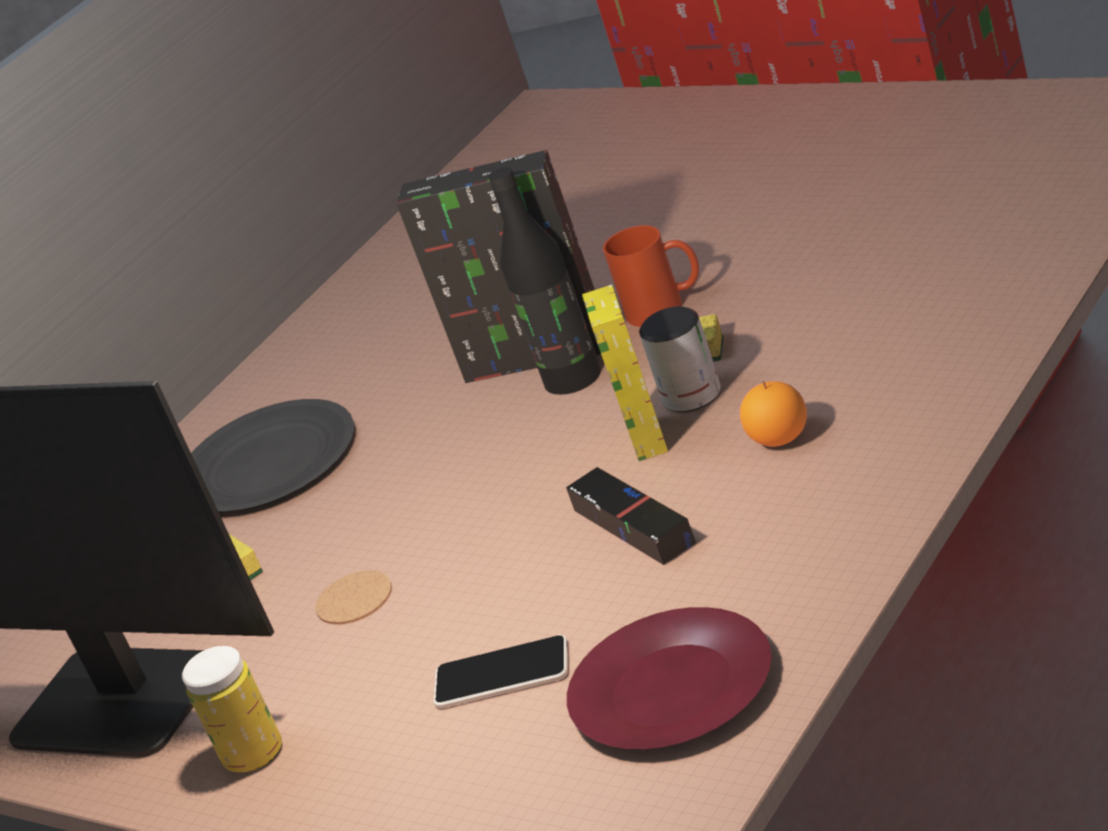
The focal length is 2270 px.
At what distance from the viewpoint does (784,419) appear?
258.0 centimetres

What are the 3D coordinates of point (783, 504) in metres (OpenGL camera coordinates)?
(0.255, -0.099, -2.524)

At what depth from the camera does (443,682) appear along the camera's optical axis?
95.51 inches

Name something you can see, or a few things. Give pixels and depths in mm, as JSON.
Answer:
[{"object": "plate", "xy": [668, 678], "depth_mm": 2324}, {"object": "bottle", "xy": [543, 295], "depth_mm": 2786}]

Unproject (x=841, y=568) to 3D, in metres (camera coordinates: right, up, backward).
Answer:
(0.303, -0.161, -2.396)

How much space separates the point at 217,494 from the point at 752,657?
88.5 centimetres

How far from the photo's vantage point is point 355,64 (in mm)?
3362

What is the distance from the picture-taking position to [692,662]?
233.4 centimetres

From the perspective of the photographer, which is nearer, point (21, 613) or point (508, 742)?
point (508, 742)

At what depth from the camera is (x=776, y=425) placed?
258.1 centimetres

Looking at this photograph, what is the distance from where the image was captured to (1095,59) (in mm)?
4774

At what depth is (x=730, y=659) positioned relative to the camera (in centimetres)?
231.6

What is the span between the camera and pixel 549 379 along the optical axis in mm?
2859

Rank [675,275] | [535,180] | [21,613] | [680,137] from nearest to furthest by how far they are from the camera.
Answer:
[21,613] → [535,180] → [675,275] → [680,137]

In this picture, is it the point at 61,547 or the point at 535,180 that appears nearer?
the point at 61,547

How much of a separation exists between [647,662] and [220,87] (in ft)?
3.906

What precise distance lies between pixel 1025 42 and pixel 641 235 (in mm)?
2265

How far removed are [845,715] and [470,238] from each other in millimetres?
959
